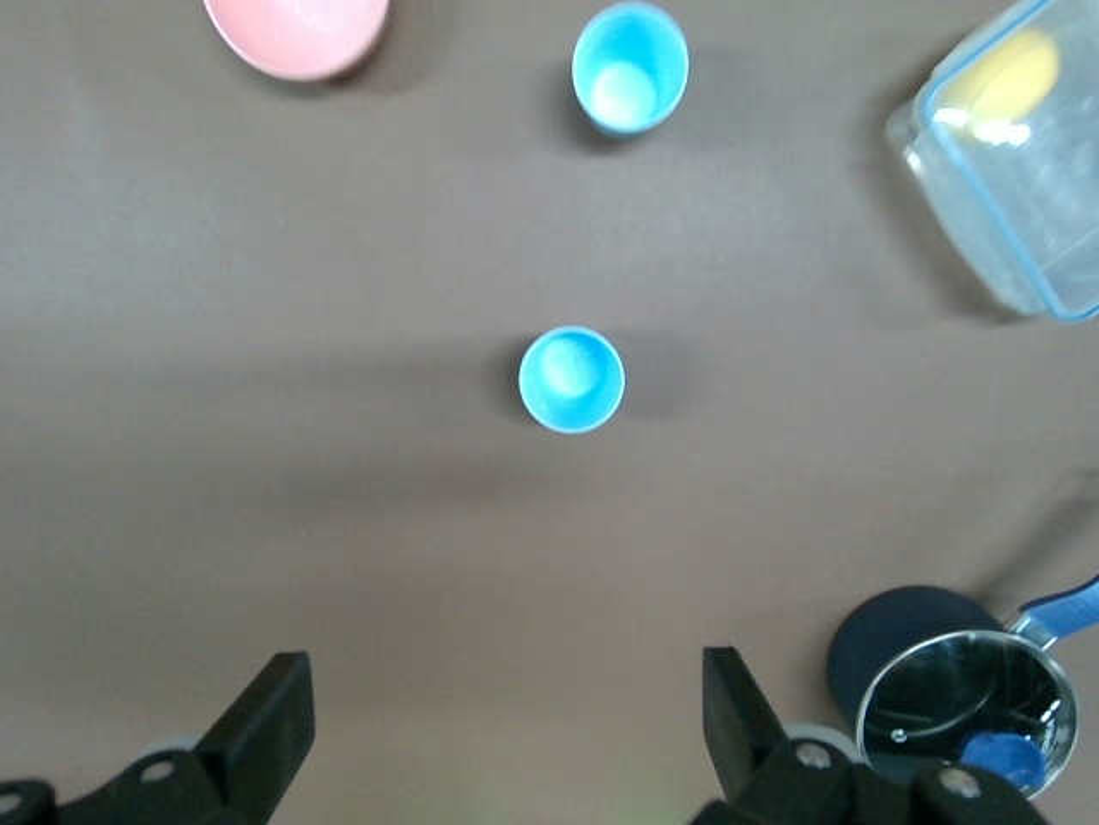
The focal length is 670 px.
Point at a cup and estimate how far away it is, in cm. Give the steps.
Location: (631, 61)
Opposite edges: (572, 69), (687, 69)
Size in the image = 687 - 572 = 115 px
True size ≈ 8.2 cm
Distance = focal length · true size / size in the image = 670 · 8.2 / 115 = 47.8 cm
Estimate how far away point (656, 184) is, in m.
0.526
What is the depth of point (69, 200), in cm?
55.2
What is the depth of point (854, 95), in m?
0.504
